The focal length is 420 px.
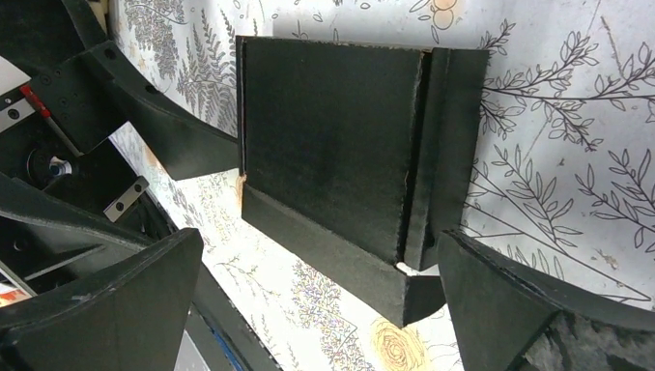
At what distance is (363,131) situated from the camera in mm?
160

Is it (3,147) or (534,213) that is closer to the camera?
(534,213)

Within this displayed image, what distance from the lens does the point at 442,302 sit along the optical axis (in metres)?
0.171

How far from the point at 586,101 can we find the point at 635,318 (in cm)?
7.7

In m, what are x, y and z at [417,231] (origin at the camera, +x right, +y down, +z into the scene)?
(0.032, 0.016, 0.150)

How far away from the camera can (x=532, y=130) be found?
139 millimetres

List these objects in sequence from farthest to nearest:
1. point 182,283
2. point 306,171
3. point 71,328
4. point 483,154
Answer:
point 306,171 > point 483,154 > point 182,283 > point 71,328

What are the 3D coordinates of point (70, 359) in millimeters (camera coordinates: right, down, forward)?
(-45, 31, 72)

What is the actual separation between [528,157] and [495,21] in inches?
1.86

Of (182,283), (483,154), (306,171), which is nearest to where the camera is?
(182,283)

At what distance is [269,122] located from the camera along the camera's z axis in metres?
0.209

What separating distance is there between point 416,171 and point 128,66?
0.694 feet

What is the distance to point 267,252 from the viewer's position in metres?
0.294

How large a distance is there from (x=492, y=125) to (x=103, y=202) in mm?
234

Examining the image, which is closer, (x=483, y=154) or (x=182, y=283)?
(x=182, y=283)

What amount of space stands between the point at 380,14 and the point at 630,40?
0.093 metres

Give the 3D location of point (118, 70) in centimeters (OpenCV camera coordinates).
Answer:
(-13.2, -7.3, 26.0)

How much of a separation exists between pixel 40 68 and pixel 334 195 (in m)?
0.429

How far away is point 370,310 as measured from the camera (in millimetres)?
221

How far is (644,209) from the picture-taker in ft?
0.391

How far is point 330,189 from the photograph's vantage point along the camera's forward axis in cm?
18.1

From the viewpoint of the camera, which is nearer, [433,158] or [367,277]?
[433,158]

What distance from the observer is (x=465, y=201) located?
0.528ft
